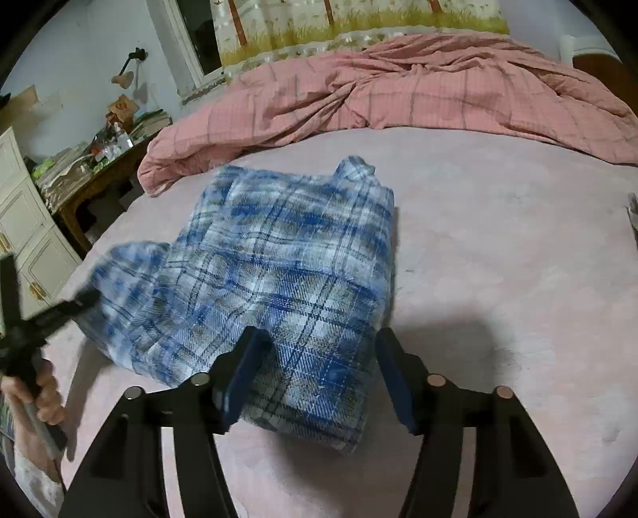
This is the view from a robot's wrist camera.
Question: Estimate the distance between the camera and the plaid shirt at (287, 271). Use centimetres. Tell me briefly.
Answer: 14.1 centimetres or so.

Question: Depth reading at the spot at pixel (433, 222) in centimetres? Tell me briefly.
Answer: Estimated at 22.0 centimetres.

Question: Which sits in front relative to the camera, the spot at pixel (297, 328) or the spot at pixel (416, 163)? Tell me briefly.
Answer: That would be the spot at pixel (297, 328).

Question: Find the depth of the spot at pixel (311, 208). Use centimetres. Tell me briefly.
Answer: Depth: 16.7 centimetres.

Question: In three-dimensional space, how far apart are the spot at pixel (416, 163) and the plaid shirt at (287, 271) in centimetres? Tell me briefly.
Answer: The distance is about 28.5 centimetres.

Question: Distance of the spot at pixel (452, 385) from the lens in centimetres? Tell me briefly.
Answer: Around 6.7 centimetres.

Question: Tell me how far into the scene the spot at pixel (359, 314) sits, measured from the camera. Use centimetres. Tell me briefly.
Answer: Somewhere near 12.7 centimetres.

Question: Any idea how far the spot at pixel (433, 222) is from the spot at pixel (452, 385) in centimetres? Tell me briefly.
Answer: My estimate is 18.8 centimetres.

